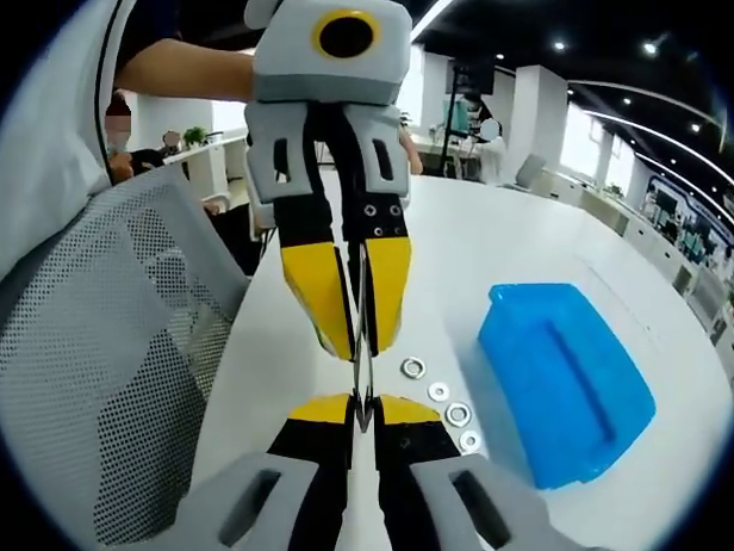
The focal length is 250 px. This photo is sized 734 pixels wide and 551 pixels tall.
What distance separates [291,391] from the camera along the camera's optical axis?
15.9cm

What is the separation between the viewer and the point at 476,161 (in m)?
2.127

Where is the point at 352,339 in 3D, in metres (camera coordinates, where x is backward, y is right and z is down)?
(-0.094, -0.006, 0.024)

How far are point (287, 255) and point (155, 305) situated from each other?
0.176 meters

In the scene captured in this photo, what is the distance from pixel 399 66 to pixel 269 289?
0.755ft

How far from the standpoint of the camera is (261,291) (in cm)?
24.6

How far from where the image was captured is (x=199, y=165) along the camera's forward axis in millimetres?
2518

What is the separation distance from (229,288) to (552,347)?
340 mm

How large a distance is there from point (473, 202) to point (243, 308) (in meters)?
0.544

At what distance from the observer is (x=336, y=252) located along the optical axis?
94 mm

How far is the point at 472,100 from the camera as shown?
1443 millimetres

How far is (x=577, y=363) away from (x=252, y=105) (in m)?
0.326

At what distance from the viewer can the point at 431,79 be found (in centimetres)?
309.1

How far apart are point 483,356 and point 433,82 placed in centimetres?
446.1

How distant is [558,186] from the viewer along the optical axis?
2.645 m

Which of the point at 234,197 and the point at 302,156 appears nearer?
the point at 302,156

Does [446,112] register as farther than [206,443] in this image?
Yes

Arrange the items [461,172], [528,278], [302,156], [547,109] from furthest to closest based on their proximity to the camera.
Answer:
[547,109], [461,172], [528,278], [302,156]

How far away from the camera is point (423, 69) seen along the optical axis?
2991 mm

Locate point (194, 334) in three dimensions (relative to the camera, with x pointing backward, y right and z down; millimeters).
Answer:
(-193, -163, 55)

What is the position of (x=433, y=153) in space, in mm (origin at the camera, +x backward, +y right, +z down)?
(-2058, 602, -1119)

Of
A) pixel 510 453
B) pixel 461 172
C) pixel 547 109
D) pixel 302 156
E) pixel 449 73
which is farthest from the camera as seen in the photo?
pixel 547 109

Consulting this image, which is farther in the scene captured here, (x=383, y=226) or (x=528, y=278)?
(x=528, y=278)
